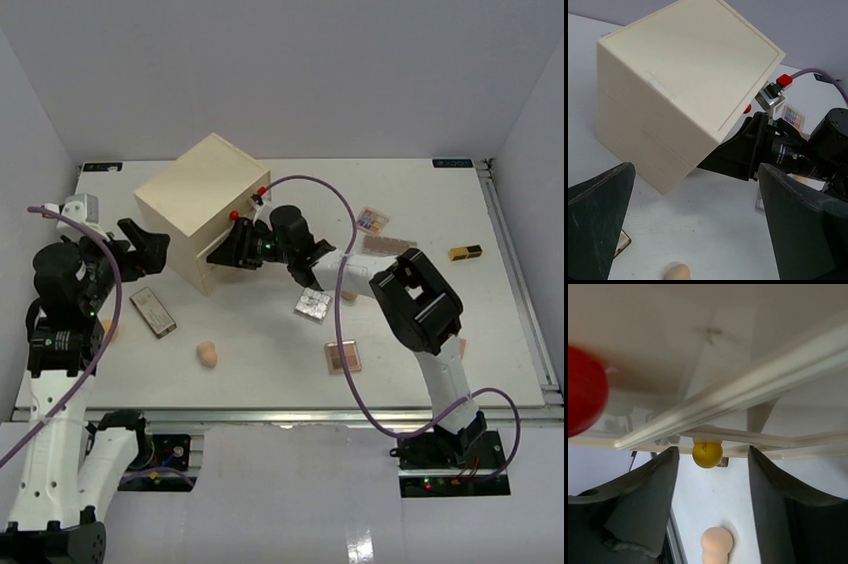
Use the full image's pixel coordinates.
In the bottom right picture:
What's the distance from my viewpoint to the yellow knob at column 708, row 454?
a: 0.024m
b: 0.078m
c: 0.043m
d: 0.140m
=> d
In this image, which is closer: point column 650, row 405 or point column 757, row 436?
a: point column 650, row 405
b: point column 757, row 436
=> a
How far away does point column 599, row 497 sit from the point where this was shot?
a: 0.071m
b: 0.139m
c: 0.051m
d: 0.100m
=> a
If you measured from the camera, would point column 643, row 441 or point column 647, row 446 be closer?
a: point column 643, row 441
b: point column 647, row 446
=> a
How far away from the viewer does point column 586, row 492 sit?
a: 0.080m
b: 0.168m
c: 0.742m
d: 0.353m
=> a
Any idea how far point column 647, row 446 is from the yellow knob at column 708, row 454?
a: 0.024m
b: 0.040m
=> b
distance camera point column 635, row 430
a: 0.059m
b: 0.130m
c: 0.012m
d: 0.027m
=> b
